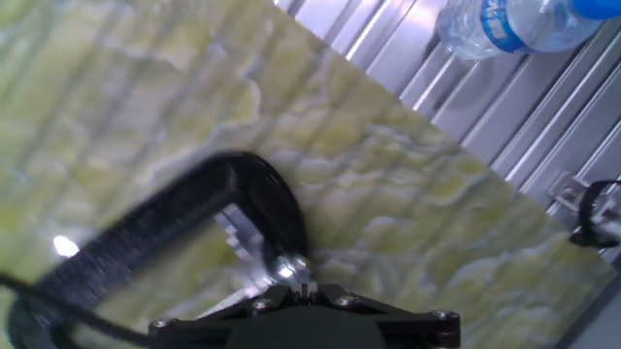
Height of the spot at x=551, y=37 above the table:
131 mm
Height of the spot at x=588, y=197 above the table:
31 mm
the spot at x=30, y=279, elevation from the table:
0 mm
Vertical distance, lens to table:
395 mm
